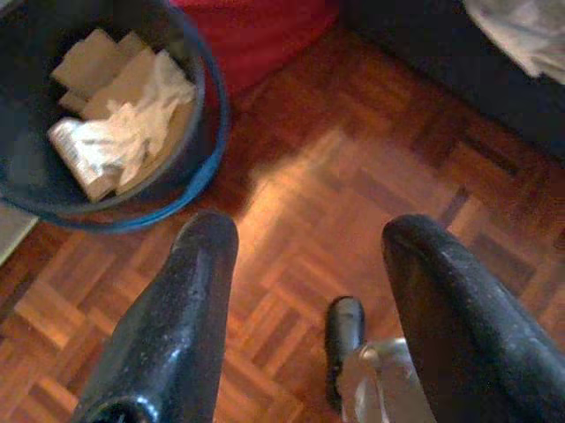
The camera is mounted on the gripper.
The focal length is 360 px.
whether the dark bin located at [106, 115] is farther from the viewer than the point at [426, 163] No.
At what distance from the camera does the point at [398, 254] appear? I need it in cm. About 9 centimetres.
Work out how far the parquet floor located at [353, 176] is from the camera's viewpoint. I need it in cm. About 70 centimetres.
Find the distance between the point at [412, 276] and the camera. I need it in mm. About 84 millimetres.
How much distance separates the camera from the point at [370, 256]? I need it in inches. About 26 inches.
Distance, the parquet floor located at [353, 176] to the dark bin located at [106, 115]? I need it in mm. About 454 millimetres.
